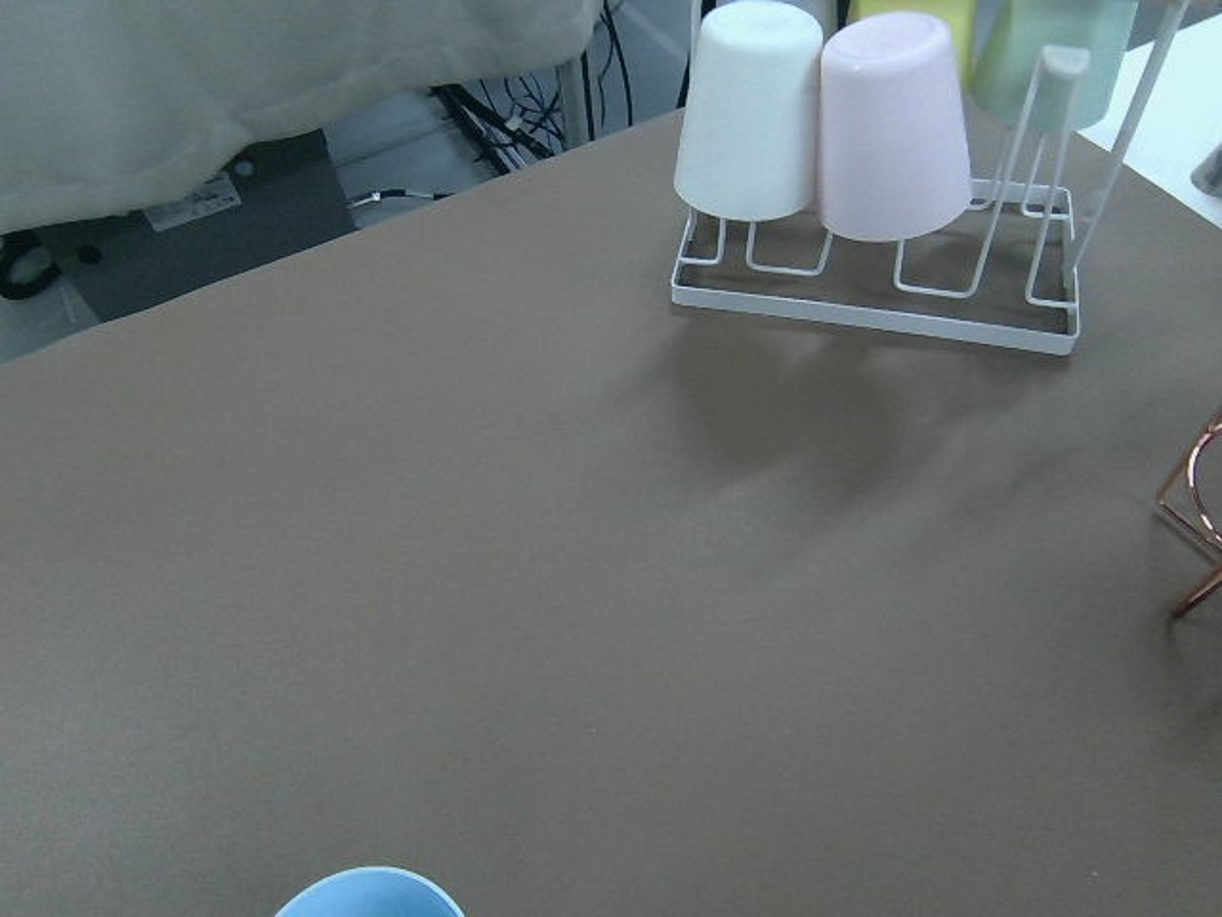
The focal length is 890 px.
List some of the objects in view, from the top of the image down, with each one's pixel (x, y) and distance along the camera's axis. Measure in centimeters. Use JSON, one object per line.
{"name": "white cloth", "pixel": [107, 107], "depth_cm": 95.9}
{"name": "white cup", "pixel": [747, 144], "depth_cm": 42.2}
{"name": "white cup", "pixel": [894, 161], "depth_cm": 40.2}
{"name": "white metal cup rack", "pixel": [1020, 247], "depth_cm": 53.0}

